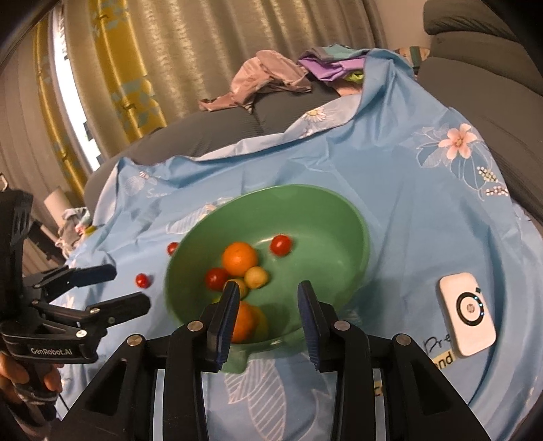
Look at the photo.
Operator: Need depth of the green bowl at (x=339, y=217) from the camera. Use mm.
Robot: About 216 mm from the camera.
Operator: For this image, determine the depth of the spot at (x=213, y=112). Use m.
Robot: 0.580 m or so.
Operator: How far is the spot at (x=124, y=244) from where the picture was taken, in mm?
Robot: It's roughly 380 mm from the lens.
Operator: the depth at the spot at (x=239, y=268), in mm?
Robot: Roughly 248 mm.
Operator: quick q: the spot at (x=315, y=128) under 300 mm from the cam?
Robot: No
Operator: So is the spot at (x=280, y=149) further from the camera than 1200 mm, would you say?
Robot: No
